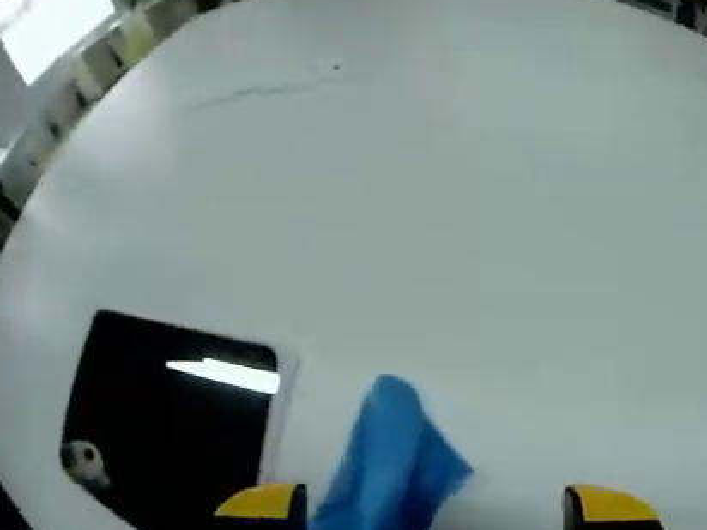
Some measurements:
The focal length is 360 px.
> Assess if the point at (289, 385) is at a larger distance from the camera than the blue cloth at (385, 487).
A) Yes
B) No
A) Yes
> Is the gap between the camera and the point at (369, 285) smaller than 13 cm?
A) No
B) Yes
A) No
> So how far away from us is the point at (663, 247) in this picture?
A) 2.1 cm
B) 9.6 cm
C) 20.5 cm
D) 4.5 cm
C) 20.5 cm
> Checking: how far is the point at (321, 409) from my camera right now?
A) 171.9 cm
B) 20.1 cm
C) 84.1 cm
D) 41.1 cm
B) 20.1 cm
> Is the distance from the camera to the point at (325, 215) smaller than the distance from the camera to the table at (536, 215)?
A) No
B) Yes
A) No
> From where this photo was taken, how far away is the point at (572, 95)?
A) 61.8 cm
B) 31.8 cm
B) 31.8 cm
